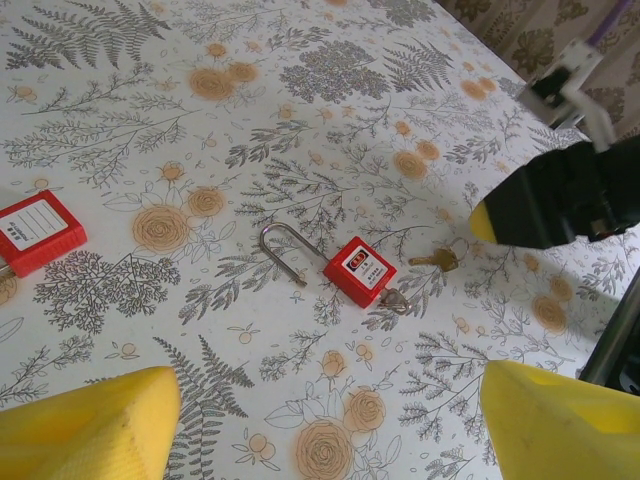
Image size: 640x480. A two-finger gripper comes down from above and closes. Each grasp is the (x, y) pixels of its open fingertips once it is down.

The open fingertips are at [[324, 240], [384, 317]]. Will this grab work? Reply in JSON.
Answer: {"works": true}

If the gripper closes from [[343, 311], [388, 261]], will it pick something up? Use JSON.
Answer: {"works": true}

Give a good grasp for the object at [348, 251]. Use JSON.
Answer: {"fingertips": [[326, 247], [387, 302]]}

